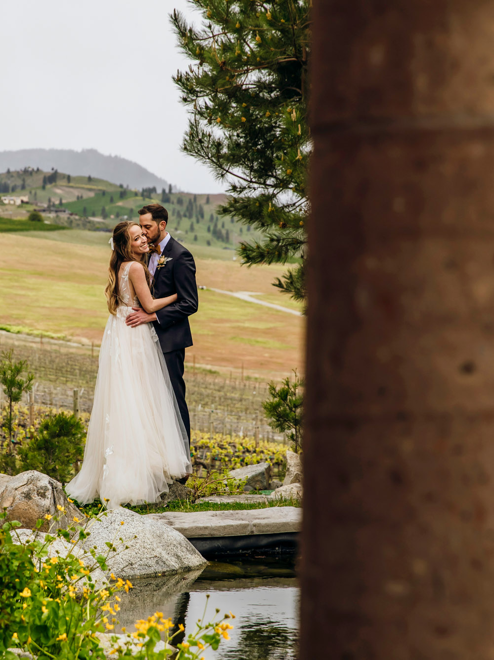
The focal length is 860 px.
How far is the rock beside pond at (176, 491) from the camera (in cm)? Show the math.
Edges: (157, 501), (191, 494)
Physical size ≈ 34.5 cm
Apparent size = √((191 - 157)² + (501 - 494)²) = 35 px
Depth = focal length × physical size / apparent size = 860 × 34.5 / 35 = 847.7 cm
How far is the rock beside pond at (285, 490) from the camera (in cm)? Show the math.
Edges: (269, 496), (302, 496)
Physical size ≈ 35.5 cm
Apparent size = 302 - 269 = 33 px
Depth = focal length × physical size / apparent size = 860 × 35.5 / 33 = 925.2 cm
